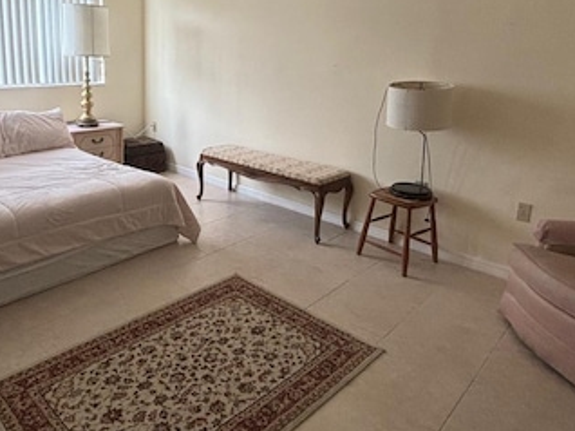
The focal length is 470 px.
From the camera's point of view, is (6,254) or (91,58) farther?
(91,58)

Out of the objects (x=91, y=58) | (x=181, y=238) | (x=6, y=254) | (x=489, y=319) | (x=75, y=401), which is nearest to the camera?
(x=75, y=401)

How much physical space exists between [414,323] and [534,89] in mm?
1535

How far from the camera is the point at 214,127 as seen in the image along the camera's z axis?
4.58m

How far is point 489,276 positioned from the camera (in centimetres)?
332

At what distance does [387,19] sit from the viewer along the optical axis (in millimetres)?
3278

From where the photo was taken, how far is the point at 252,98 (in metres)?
4.19

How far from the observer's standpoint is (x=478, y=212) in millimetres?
3298

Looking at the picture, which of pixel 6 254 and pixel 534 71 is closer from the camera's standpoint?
pixel 6 254

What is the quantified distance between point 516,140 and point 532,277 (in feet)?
3.14

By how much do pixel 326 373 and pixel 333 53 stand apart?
2380mm

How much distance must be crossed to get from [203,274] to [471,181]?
6.08 feet

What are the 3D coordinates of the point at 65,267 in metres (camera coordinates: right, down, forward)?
(-1.35, 0.30, 2.72)

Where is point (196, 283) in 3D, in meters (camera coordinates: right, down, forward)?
(-0.58, 0.40, 2.91)

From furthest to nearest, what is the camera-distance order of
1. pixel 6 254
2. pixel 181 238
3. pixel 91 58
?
1. pixel 91 58
2. pixel 181 238
3. pixel 6 254

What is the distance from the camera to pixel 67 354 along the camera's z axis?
2.17 meters

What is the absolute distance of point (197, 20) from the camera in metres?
4.34

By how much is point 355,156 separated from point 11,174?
100 inches

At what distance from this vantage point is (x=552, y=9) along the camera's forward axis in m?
2.74

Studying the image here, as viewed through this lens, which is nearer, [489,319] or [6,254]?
[6,254]

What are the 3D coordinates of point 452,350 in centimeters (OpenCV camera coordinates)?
(78, 63, 254)

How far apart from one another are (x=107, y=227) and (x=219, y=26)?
2.36 meters

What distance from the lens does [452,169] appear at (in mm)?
3314
